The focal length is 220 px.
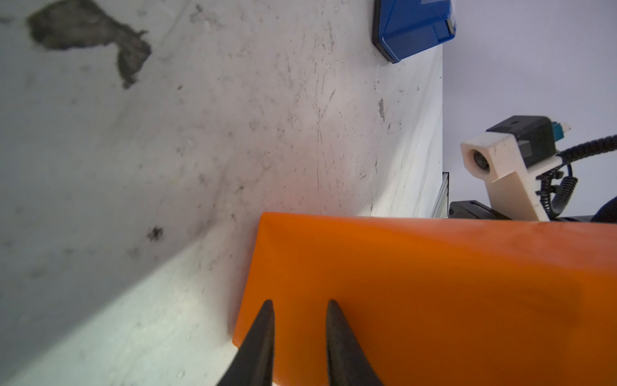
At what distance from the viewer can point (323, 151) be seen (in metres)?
0.186

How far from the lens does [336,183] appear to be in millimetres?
207

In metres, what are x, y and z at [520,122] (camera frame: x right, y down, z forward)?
(0.163, -0.048, 0.163)

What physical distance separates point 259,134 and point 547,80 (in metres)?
0.644

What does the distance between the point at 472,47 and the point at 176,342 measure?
26.35 inches

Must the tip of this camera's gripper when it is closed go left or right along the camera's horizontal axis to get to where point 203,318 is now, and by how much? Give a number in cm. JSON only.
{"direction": "left", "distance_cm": 5.4}

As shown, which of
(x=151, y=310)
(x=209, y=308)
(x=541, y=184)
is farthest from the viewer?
(x=541, y=184)

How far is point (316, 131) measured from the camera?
176 mm

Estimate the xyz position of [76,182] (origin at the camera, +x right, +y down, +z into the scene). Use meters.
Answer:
(-0.081, -0.003, 0.078)

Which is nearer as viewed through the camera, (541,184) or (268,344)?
(268,344)

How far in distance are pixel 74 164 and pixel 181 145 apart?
36mm

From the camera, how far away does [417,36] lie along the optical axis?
217 millimetres

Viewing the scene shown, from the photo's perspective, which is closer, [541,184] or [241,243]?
[241,243]

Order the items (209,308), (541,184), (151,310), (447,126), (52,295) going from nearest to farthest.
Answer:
1. (52,295)
2. (151,310)
3. (209,308)
4. (541,184)
5. (447,126)

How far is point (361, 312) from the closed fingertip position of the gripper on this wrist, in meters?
0.026

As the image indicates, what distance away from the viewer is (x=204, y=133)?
110 millimetres

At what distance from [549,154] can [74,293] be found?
284mm

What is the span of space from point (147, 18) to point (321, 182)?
0.140 meters

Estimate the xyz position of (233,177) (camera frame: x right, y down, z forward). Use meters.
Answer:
(-0.040, -0.007, 0.124)

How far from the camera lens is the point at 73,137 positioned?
0.076m

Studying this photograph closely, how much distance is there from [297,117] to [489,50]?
0.554 metres

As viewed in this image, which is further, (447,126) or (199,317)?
(447,126)

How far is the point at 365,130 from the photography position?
23.9 cm

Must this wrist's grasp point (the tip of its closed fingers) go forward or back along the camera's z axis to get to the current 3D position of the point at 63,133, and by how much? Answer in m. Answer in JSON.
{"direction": "back", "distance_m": 0.020}

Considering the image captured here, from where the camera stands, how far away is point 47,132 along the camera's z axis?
0.072 metres

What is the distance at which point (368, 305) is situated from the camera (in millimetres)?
86

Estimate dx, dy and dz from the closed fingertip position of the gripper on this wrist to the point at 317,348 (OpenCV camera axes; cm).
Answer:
(0.7, 1.3, 0.0)
